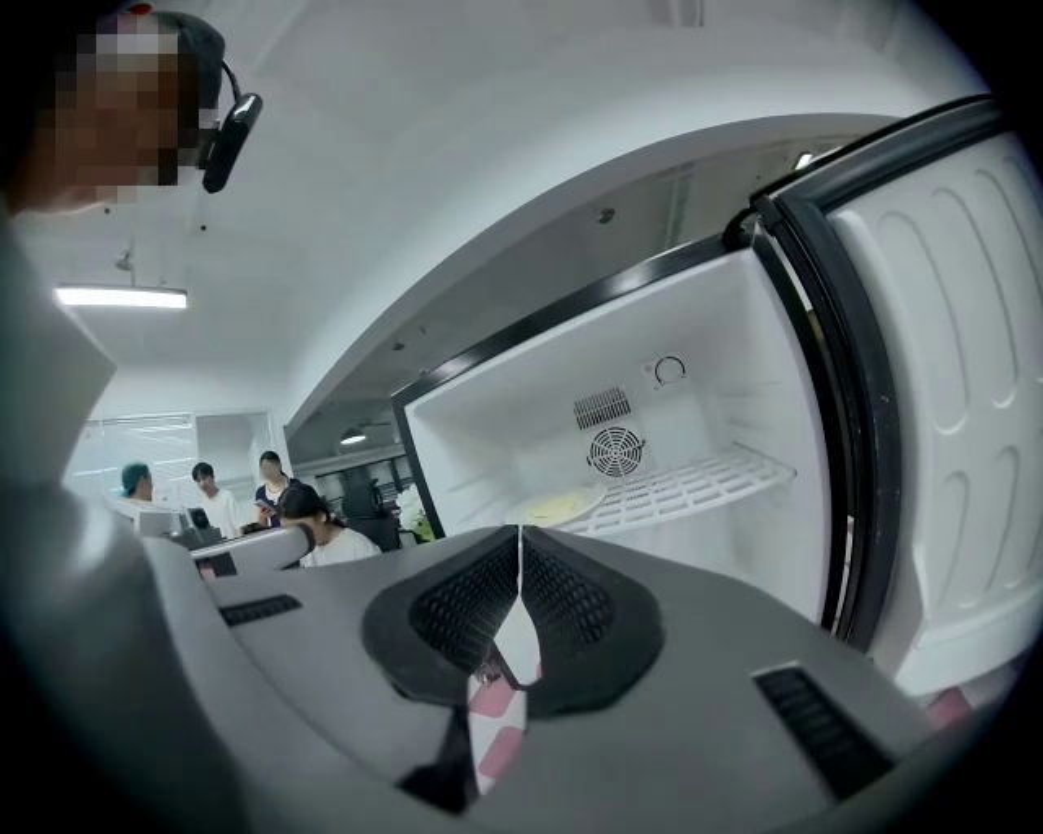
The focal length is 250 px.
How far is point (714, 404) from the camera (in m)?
0.30
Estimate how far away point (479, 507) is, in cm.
32.1
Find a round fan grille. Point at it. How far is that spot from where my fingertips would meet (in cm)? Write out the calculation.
Where the fingertips would meet: at (506, 527), depth ≈ 10.7 cm
Round fan grille: at (616, 450), depth ≈ 36.9 cm
Ahead = object depth - fingertip depth = 36.9 - 10.7 = 26.2 cm
Right of the fingertips ≈ 15.6 cm
Down from the fingertips ≈ 0.8 cm
Distance = √(ahead² + right² + down²) = √(26.2² + 15.6² + 0.8²) = 30.5 cm
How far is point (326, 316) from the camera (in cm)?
173.3
